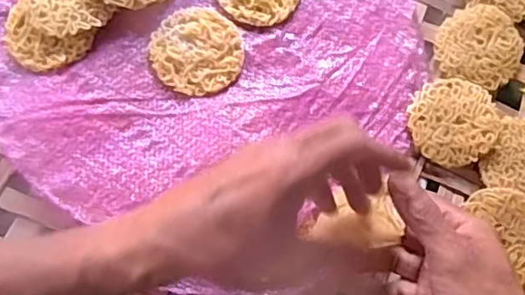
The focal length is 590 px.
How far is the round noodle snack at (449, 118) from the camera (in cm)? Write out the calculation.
Edge pixels: (407, 123), (502, 123)
Physical size ≈ 7.7 cm
Apparent size = 502 − 407 = 95 px
Depth = focal length × physical size ÷ apparent size = 590 × 7.7 ÷ 95 = 47.8 cm
